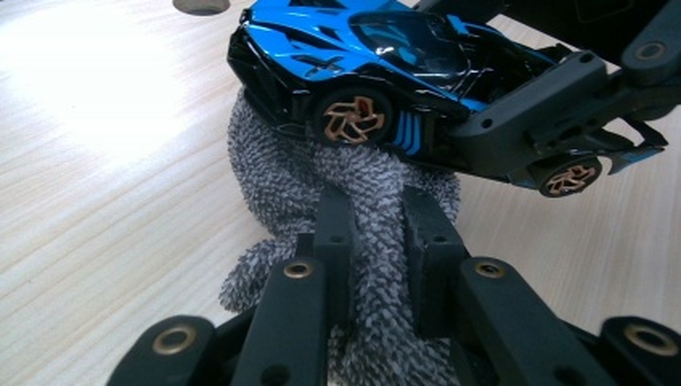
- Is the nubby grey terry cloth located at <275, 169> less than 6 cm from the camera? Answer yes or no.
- No
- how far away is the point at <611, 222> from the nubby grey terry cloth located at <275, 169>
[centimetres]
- The actual distance between the nubby grey terry cloth located at <275, 169> and the point at <611, 222> is close to 22.9 cm.
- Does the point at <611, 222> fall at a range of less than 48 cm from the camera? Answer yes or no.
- Yes
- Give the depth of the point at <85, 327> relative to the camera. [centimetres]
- Along the camera's viewing axis, the point at <85, 327> is 14.4 cm out.
